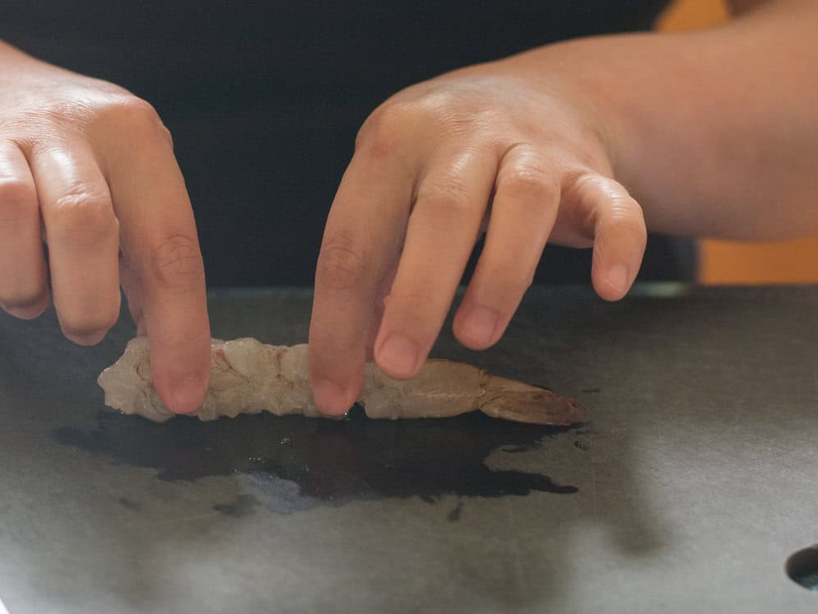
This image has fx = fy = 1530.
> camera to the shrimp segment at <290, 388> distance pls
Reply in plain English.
The depth at the shrimp segment at <290, 388> is 421 millimetres.
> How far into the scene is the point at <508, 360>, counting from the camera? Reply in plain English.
From the viewpoint of this photo, the point at <508, 360> is 453 millimetres away.
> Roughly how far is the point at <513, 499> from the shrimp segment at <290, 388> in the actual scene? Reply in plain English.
Taking depth into account, the point at <513, 499> and the shrimp segment at <290, 388> are 73 millimetres apart.
